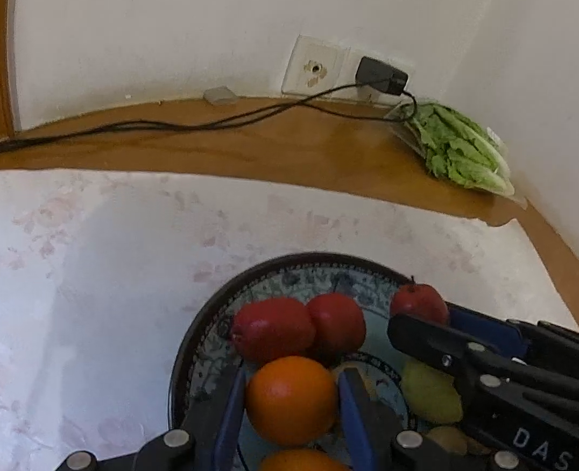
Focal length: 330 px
Query: Compared with the orange at (290,400), is the blue-patterned ceramic plate at (217,349) closer to the camera?
Result: Nope
Query: Check which of the point at (319,306) and the point at (245,169) is farther from the camera.
Result: point at (245,169)
Query: hey which is further back, the point at (537,145) or the point at (472,237)
Result: point at (537,145)
